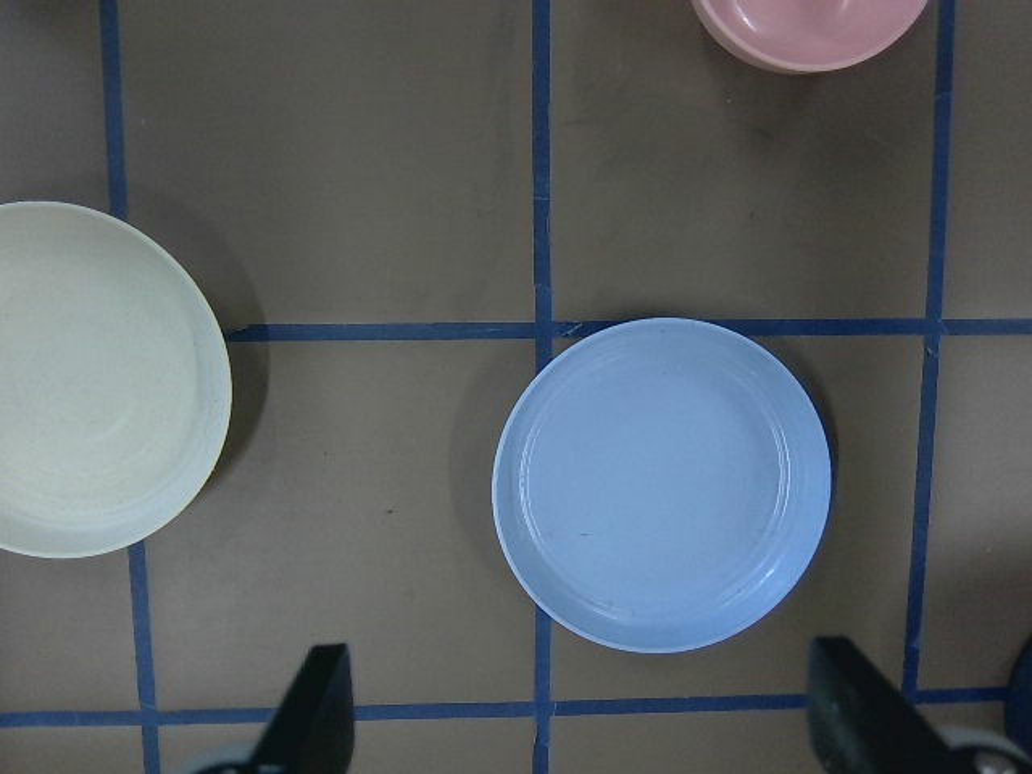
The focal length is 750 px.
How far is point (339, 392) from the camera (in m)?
0.449
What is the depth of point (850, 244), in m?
0.451
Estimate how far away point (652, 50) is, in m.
0.434
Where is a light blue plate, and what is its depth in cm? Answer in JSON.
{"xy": [661, 486], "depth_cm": 46.1}
